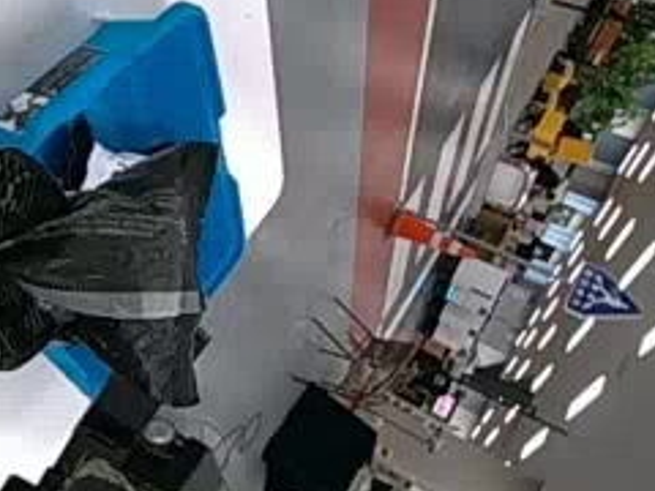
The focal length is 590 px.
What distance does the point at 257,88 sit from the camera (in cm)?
67.8

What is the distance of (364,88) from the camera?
10.893 ft

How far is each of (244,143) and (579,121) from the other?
9.96m

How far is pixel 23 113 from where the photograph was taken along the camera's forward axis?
0.36 m

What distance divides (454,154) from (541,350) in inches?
148.76

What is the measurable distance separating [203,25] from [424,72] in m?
3.96

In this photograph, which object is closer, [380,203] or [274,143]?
[274,143]

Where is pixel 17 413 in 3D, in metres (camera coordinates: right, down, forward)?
(-0.291, 0.158, 0.518)

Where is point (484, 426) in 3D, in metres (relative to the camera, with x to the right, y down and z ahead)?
(2.106, 2.488, 8.320)

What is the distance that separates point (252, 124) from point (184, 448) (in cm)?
200.4

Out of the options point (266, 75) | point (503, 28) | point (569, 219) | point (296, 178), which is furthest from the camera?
point (569, 219)

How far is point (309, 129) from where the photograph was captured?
9.480 ft

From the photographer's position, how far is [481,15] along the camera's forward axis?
483.2 cm

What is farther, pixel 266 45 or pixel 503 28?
pixel 503 28

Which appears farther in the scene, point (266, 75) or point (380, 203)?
point (380, 203)

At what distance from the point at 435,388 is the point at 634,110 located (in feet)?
17.27

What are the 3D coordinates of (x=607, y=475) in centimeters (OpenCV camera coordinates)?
(231.6, 194.0, 520.4)

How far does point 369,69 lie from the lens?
3.26 metres

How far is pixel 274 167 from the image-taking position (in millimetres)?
809

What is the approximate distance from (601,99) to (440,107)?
5777mm

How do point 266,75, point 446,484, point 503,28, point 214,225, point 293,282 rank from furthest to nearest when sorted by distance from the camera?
point 446,484, point 503,28, point 293,282, point 266,75, point 214,225

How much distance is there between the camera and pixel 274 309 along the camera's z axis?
3.54 meters

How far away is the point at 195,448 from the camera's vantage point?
7.801 feet
